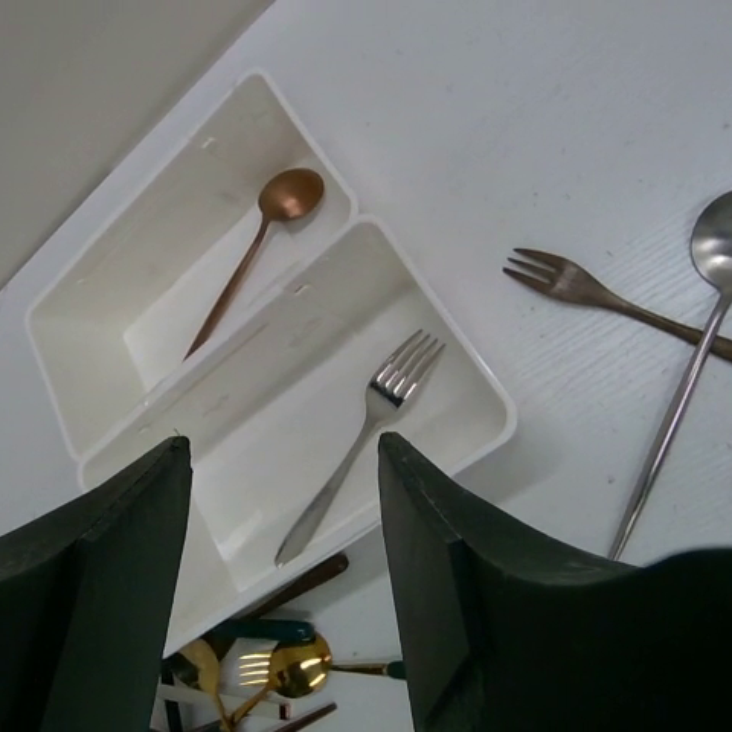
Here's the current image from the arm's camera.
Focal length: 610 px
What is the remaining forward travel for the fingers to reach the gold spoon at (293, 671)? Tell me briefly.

Around 25 mm forward.

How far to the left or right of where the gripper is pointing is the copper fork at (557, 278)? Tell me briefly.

It comes to 156 mm to the right.

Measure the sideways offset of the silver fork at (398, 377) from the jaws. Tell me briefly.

67 mm to the right or so.

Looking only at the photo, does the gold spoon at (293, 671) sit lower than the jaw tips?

Yes.

